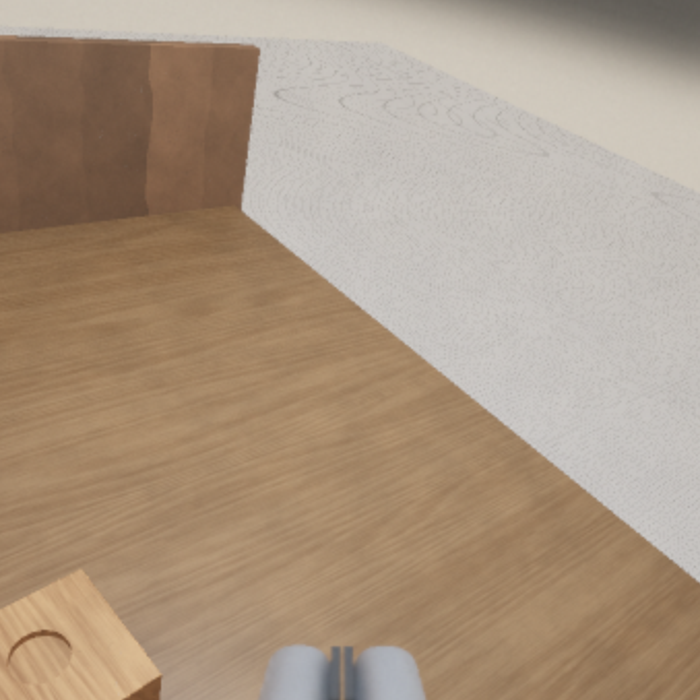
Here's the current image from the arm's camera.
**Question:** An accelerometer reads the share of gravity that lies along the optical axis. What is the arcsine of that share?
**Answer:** 33 degrees

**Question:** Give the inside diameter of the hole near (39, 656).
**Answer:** 3.6 centimeters

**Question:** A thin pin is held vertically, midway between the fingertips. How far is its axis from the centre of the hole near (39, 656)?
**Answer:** 20.0 centimeters

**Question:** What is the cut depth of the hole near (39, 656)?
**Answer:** 0.6 centimeters

